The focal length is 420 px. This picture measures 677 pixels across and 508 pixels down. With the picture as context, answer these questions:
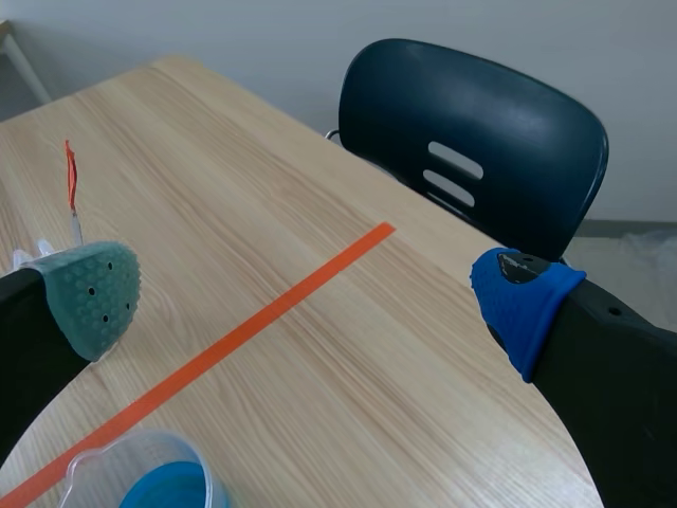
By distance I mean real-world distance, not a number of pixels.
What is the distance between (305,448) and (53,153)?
61.8 centimetres

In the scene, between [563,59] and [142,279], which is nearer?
[142,279]

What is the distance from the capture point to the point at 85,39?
1.00 m

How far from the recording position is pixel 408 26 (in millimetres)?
934

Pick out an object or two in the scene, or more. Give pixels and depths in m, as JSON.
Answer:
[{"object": "blue cup", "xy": [160, 477], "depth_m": 0.302}]

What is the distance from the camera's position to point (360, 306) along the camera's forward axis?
415 millimetres

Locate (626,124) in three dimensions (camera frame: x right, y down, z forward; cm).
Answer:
(71.8, -32.5, 104.1)

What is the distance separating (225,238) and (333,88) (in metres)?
0.71

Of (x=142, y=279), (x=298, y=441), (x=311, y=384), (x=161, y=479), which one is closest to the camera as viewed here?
(x=161, y=479)

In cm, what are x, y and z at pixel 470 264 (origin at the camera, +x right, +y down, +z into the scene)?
(13.2, 1.3, 43.6)

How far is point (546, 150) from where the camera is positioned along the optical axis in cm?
50.1

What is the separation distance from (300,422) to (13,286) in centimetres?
30.2

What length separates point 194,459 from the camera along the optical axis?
0.946 ft

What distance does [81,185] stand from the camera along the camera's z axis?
587 millimetres

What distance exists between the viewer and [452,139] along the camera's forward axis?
616 mm

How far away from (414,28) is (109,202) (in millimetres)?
751

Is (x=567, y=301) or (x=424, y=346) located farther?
(x=424, y=346)

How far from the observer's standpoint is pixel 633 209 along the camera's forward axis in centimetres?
125.8
